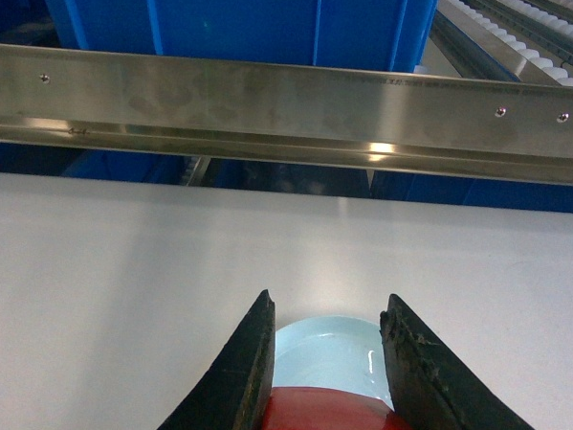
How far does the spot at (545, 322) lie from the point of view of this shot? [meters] about 0.368 meters
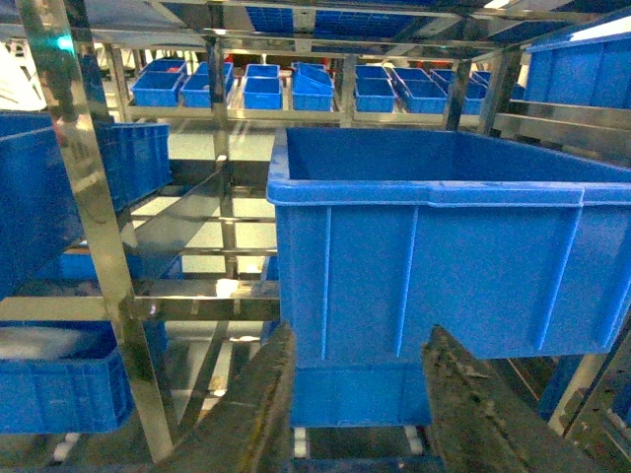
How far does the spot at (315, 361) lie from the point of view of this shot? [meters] about 0.350 meters
